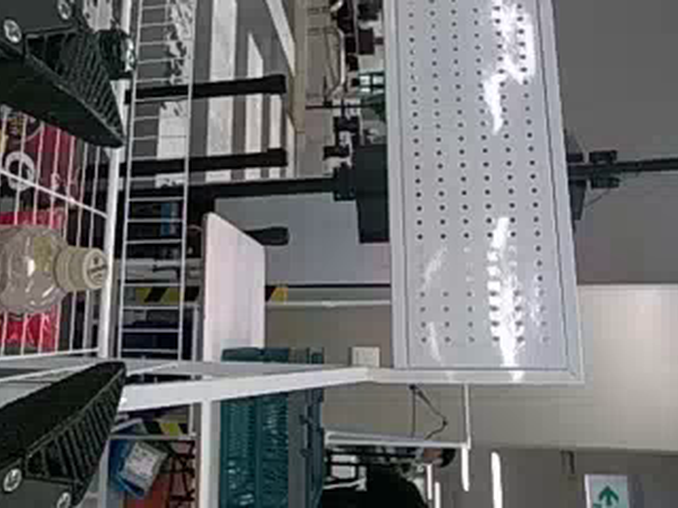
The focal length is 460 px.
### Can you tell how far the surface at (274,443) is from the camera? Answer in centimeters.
116.0 centimeters

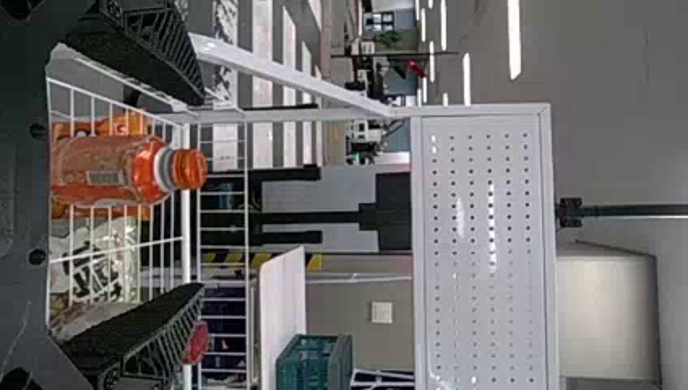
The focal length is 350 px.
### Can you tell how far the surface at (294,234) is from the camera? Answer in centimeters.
171.1 centimeters

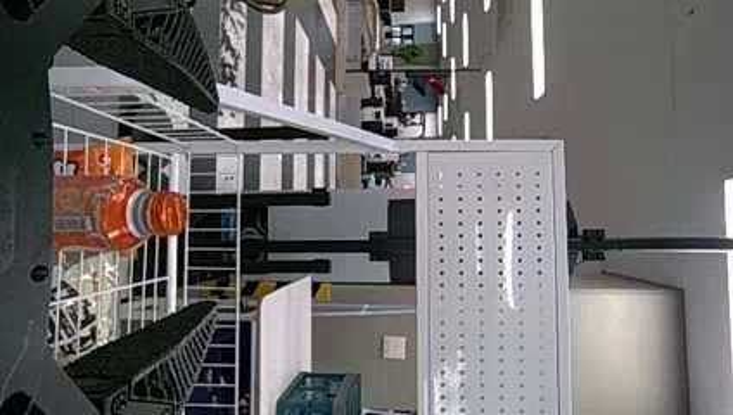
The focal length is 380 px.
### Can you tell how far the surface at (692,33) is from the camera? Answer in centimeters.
191.4 centimeters

